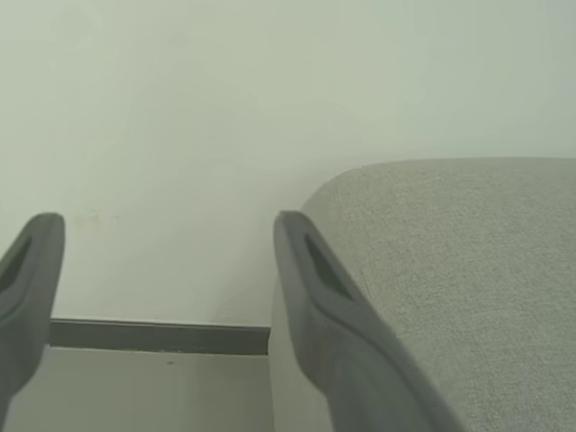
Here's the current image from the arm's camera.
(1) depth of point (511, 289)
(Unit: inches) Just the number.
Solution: 13.0
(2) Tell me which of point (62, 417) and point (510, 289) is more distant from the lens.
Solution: point (62, 417)
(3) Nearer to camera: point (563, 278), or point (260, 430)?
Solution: point (563, 278)
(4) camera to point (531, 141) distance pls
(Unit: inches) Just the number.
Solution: 23.0
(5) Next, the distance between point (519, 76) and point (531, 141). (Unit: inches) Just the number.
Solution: 2.9
